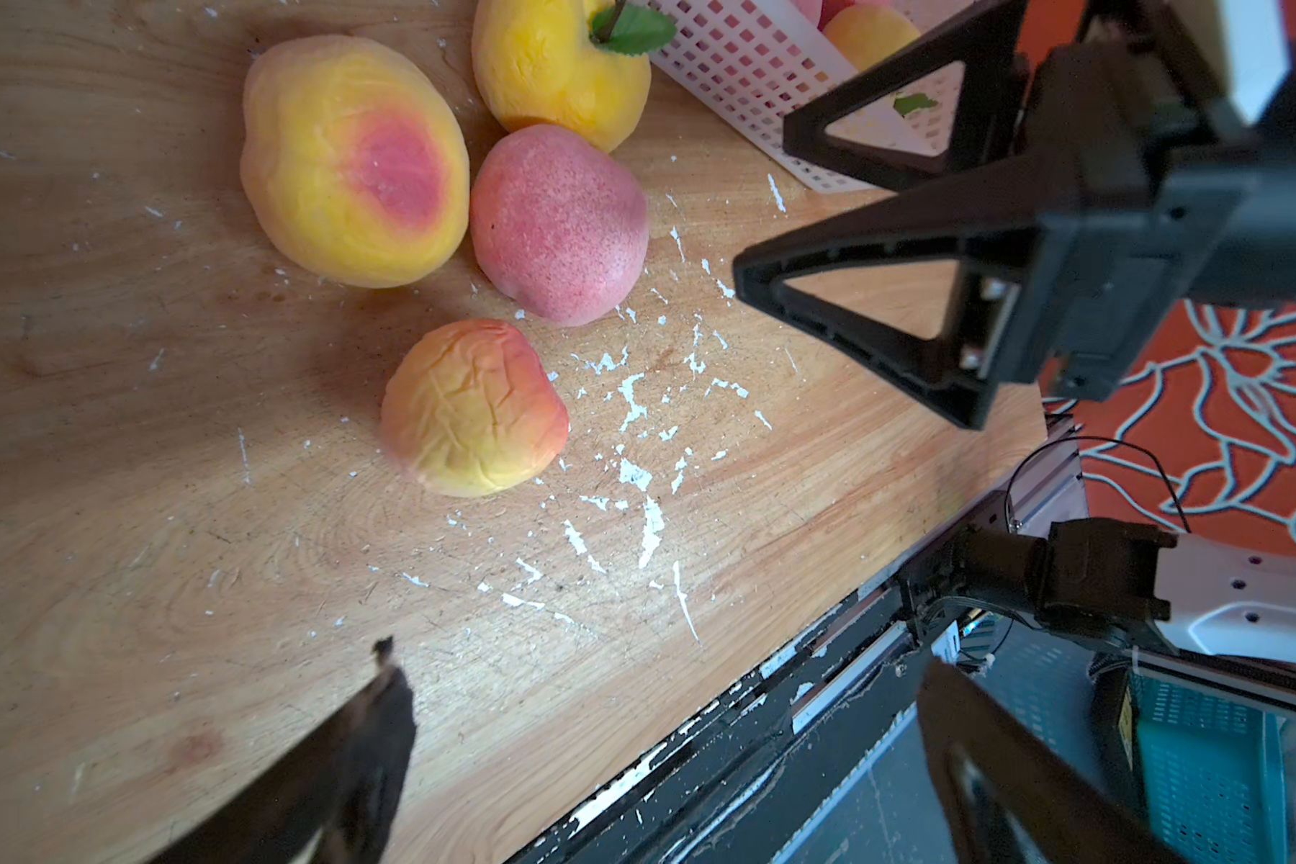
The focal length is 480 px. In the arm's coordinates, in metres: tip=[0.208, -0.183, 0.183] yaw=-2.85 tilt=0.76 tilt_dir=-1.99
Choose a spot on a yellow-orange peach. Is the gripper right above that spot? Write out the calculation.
Yellow-orange peach: pixel (477, 421)
Where the gripper would land: (469, 555)
Offset right in the image ≈ -0.012 m
Offset up in the image ≈ 0.056 m
Image right, in the arm's axes = (cos(yaw), sin(yaw)) = (cos(-2.85), sin(-2.85)) = (-0.958, -0.287)
Image up, in the arm's axes = (-sin(yaw), cos(yaw)) = (0.287, -0.958)
Move = offset right × image right + offset up × image up = -0.012 × (-0.958, -0.287) + 0.056 × (0.287, -0.958) = (0.028, -0.050) m
Target = tip + move = (0.208, -0.183) + (0.028, -0.050) = (0.236, -0.233) m
Length of the move = √(0.028² + (-0.050)²) = 0.057 m
Lined up (within 0.02 m)? 0.057 ≥ 0.02, so no
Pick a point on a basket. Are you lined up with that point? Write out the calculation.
Basket: pixel (754, 61)
Where the gripper would land: (469, 555)
Offset right in the image ≈ 0.125 m
Offset up in the image ≈ 0.242 m
Image right, in the arm's axes = (cos(yaw), sin(yaw)) = (cos(-2.85), sin(-2.85)) = (-0.958, -0.287)
Image up, in the arm's axes = (-sin(yaw), cos(yaw)) = (0.287, -0.958)
Move = offset right × image right + offset up × image up = 0.125 × (-0.958, -0.287) + 0.242 × (0.287, -0.958) = (-0.050, -0.268) m
Target = tip + move = (0.208, -0.183) + (-0.050, -0.268) = (0.158, -0.451) m
Length of the move = √((-0.050)² + (-0.268)²) = 0.273 m
Lined up (within 0.02 m)? 0.273 ≥ 0.02, so no
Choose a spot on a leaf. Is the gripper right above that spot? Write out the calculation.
Leaf: pixel (649, 31)
Where the gripper would land: (469, 555)
Offset right in the image ≈ 0.047 m
Offset up in the image ≈ 0.208 m
Image right, in the arm's axes = (cos(yaw), sin(yaw)) = (cos(-2.85), sin(-2.85)) = (-0.958, -0.287)
Image up, in the arm's axes = (-sin(yaw), cos(yaw)) = (0.287, -0.958)
Move = offset right × image right + offset up × image up = 0.047 × (-0.958, -0.287) + 0.208 × (0.287, -0.958) = (0.015, -0.213) m
Target = tip + move = (0.208, -0.183) + (0.015, -0.213) = (0.223, -0.396) m
Length of the move = √(0.015² + (-0.213)²) = 0.214 m
Lined up (within 0.02 m)? 0.214 ≥ 0.02, so no
